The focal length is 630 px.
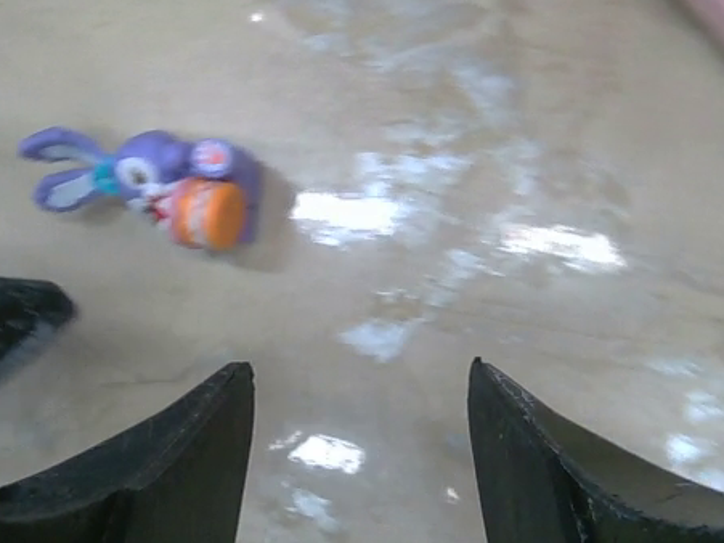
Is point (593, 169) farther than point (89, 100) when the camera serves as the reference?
No

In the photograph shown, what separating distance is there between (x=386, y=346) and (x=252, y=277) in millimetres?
61

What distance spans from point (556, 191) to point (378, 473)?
0.398ft

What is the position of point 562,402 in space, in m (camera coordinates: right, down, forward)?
(0.070, 0.046, 0.218)

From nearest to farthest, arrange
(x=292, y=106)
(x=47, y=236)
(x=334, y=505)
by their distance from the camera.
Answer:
(x=334, y=505), (x=292, y=106), (x=47, y=236)

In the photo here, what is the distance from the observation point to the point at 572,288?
0.726ft

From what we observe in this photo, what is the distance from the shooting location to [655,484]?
0.252 ft

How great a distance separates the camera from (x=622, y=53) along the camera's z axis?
0.225 meters

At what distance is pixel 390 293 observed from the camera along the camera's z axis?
23.8 cm

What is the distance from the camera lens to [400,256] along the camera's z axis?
0.782 ft

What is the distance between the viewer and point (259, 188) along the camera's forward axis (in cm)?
25.2

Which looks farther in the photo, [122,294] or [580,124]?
[122,294]

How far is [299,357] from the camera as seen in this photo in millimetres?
245

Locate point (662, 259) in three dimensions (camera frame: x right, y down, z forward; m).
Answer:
(0.102, -0.004, 0.215)

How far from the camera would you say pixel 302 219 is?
250mm

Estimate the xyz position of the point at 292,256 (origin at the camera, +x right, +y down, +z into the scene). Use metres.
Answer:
(-0.027, -0.006, 0.249)

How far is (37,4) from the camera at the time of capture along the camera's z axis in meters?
0.294

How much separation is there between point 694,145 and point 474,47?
0.085 m

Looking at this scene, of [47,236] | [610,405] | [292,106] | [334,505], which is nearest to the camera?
[610,405]

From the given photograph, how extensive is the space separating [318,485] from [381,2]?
0.619 ft

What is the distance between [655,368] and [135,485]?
0.609ft

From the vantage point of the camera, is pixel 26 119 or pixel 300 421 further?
pixel 26 119

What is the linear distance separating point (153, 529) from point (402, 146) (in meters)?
0.186
